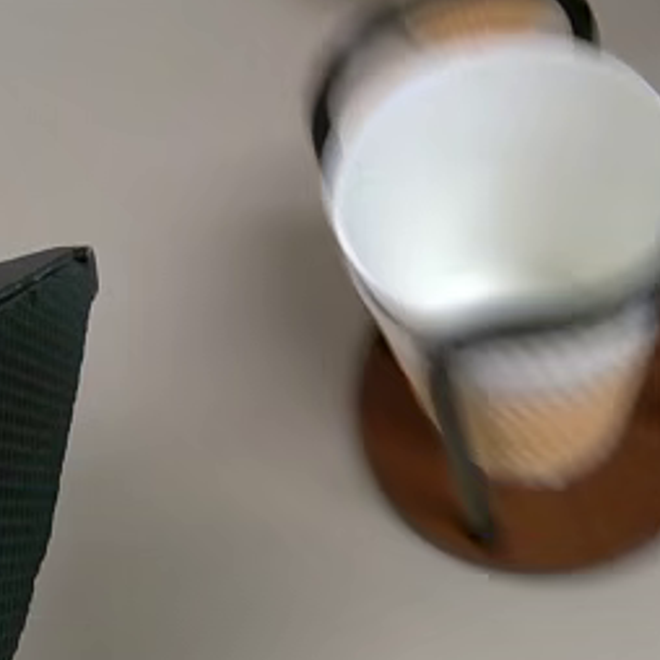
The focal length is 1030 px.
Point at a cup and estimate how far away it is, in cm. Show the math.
Pixel: (510, 172)
Edges: (492, 477), (505, 38)
Size in pixels = sqrt((505 - 492)^2 + (477 - 38)^2) = 439 px
True size: about 10.8 cm
Distance from the camera = focal length * true size / size in pixels = 1030 * 10.8 / 439 = 25.3 cm
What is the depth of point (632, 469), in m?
0.264
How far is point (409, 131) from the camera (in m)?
0.231
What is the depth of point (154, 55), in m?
0.394
